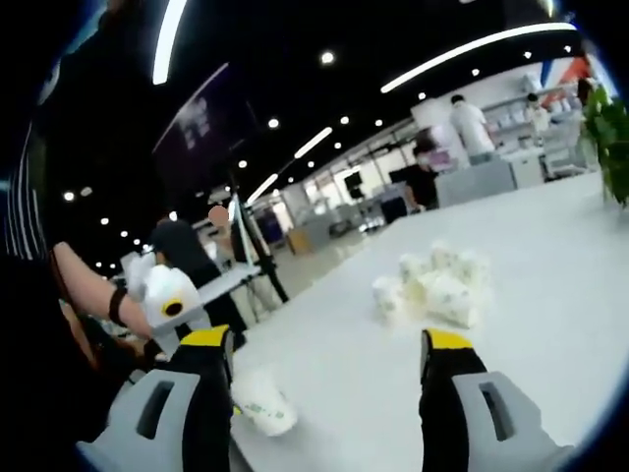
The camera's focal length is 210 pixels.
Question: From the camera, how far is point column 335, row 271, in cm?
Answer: approx. 80.3 cm

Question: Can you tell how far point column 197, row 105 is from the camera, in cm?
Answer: approx. 53.8 cm

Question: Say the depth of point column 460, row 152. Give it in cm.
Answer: approx. 323.4 cm

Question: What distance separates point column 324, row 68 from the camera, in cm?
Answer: approx. 232.3 cm

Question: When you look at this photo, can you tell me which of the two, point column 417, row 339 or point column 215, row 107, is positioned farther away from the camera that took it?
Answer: point column 215, row 107

